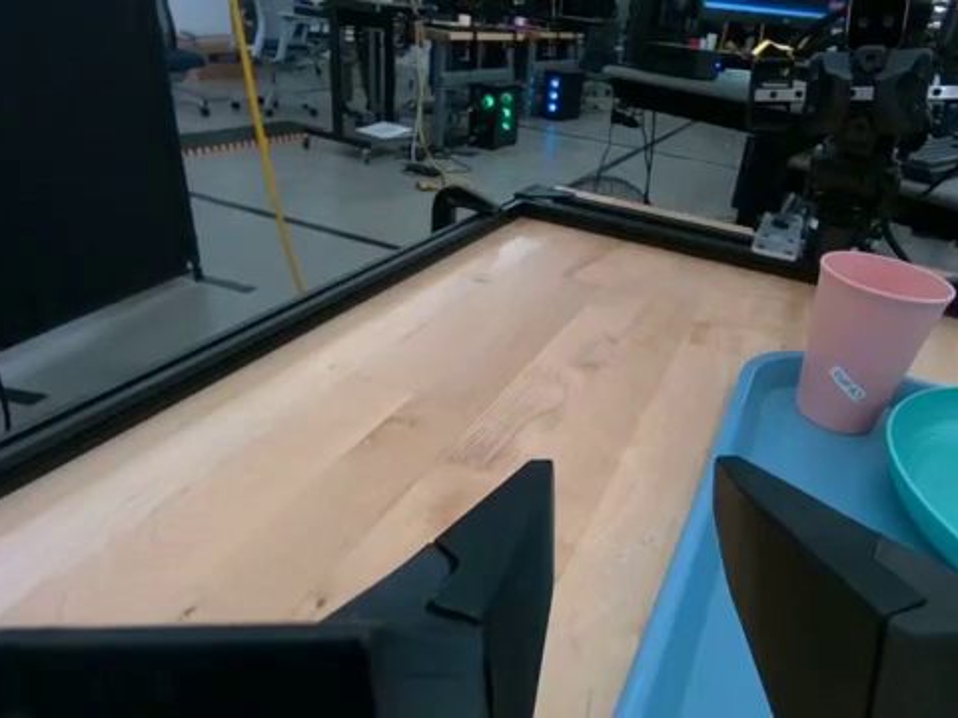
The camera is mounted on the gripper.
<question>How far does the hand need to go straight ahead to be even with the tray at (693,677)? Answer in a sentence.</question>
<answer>Counting only the direction the gripper points, the tray at (693,677) is ahead of the jaw tips by 10.6 cm.</answer>
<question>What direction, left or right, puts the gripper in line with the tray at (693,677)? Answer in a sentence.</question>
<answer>From the hand's current position, the tray at (693,677) is to the right.</answer>
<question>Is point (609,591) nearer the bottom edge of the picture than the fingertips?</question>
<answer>Yes.</answer>
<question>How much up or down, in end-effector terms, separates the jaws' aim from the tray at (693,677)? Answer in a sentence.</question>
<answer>In the gripper frame, the vertical correction needed to align with the tray at (693,677) is 15.3 cm down.</answer>
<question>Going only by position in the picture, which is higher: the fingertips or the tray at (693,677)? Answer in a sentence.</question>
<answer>The fingertips are higher in the picture.</answer>
